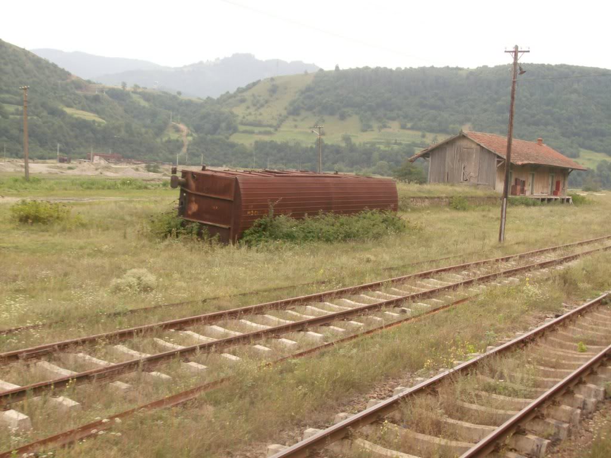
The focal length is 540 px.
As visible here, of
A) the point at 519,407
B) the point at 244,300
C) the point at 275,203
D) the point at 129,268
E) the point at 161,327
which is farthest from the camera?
the point at 275,203

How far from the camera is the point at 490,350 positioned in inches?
332

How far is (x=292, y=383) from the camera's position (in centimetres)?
691

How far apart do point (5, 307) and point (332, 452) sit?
7546mm

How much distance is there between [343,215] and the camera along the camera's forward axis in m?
21.5

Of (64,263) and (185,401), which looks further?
(64,263)

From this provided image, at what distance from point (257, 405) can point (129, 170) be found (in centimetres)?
6975

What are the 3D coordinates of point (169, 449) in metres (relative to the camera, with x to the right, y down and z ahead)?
(-1.29, 2.10, 5.17)

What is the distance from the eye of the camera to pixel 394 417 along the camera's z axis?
240 inches

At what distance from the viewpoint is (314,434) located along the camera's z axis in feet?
18.3

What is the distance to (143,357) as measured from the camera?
7.44 m

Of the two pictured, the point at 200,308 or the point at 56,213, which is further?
the point at 56,213

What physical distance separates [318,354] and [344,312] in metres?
2.34

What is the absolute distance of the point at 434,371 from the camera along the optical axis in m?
7.84

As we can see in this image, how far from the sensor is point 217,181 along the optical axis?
18578 millimetres

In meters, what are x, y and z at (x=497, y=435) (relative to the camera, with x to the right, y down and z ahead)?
(1.92, 2.07, 5.45)

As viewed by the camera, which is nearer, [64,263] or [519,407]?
[519,407]

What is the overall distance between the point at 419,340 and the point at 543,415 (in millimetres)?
2852

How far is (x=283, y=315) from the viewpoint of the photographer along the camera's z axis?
34.3 feet

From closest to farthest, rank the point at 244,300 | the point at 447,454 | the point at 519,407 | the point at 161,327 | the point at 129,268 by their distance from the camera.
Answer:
the point at 447,454
the point at 519,407
the point at 161,327
the point at 244,300
the point at 129,268

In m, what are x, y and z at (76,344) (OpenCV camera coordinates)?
(-3.36, 1.70, 7.97)

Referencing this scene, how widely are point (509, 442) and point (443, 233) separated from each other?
62.7 feet

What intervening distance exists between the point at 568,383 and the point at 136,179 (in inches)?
1959
